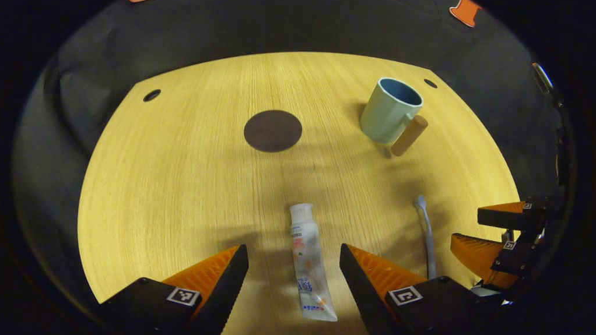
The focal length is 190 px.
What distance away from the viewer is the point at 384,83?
0.229 metres

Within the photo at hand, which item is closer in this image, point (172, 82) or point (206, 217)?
point (206, 217)

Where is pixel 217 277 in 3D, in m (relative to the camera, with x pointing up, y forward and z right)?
(-0.077, 0.087, -0.050)

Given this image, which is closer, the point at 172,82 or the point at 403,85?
the point at 403,85

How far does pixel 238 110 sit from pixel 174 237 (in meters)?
0.245

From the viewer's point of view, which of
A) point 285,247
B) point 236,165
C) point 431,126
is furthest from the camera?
point 431,126

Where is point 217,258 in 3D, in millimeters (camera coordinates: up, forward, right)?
(-77, 111, -59)

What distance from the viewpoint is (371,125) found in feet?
0.868

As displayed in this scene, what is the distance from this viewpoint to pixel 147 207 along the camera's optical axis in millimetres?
198

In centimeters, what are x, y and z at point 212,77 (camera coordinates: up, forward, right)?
(23.5, 34.0, -19.2)

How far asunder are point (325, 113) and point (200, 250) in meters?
0.298

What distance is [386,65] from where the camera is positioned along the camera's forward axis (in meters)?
0.426

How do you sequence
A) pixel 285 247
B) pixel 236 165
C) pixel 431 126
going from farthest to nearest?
1. pixel 431 126
2. pixel 236 165
3. pixel 285 247

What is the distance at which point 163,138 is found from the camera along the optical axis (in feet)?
0.836

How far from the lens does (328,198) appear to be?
0.747 ft

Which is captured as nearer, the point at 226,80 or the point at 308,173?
the point at 308,173

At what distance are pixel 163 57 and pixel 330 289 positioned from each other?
0.627 meters

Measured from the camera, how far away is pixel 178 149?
0.247m

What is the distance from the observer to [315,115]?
29.6 cm

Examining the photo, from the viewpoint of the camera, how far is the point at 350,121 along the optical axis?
0.970 feet

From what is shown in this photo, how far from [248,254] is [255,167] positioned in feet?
0.416

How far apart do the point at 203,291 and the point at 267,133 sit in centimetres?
24.3

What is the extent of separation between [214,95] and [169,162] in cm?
17.4
